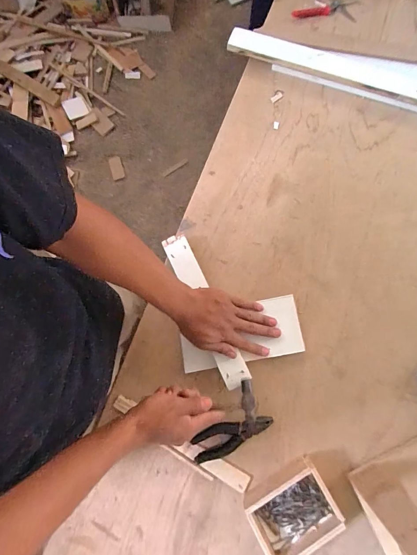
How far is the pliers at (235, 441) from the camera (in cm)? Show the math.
Edges: (194, 460), (273, 420)
True size across the line of sight ≈ 15.6 cm
Size in the image = √((273 - 194)² + (460 - 420)²) = 89 px
Focal length ≈ 300 px
Depth = focal length × true size / size in the image = 300 × 15.6 / 89 = 52.6 cm
